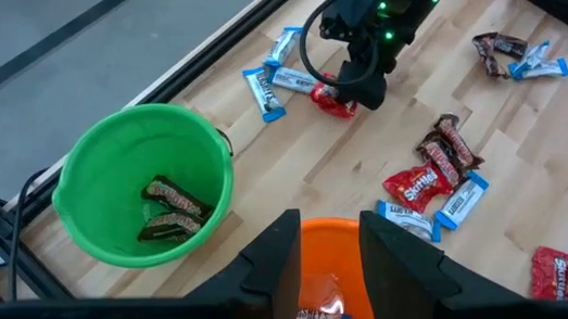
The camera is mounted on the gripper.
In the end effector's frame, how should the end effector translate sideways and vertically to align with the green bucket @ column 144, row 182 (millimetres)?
Aligning the claw with the green bucket @ column 144, row 182 in the gripper's own frame takes 210 millimetres to the left and 121 millimetres down.
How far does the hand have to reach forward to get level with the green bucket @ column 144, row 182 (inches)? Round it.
The green bucket @ column 144, row 182 is 13 inches ahead.
